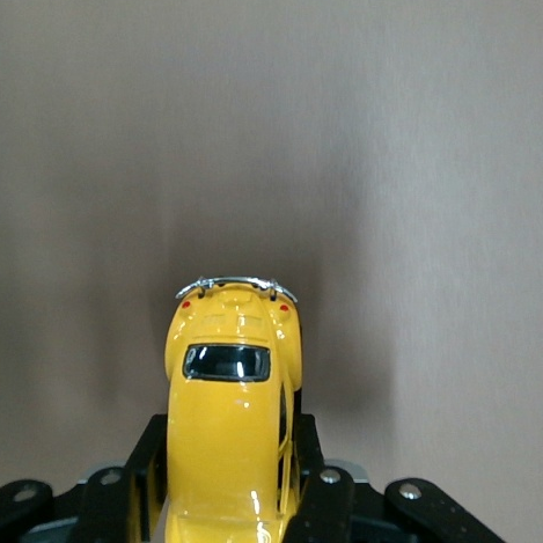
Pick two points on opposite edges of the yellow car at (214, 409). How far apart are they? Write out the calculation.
Physical size ≈ 3.7 cm
Endpoints: (168, 409), (293, 409)
Size in pixels = 293 - 168 = 125 px
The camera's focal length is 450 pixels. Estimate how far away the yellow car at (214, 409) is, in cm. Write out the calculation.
Distance from the camera = focal length · physical size / size in pixels = 450 · 3.7 / 125 = 13.3 cm
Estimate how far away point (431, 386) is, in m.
0.17
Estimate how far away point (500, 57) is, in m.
0.15
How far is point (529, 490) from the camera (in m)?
0.17
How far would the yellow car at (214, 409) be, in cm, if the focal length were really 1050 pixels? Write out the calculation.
Distance from the camera = focal length · physical size / size in pixels = 1050 · 3.7 / 125 = 31.1 cm
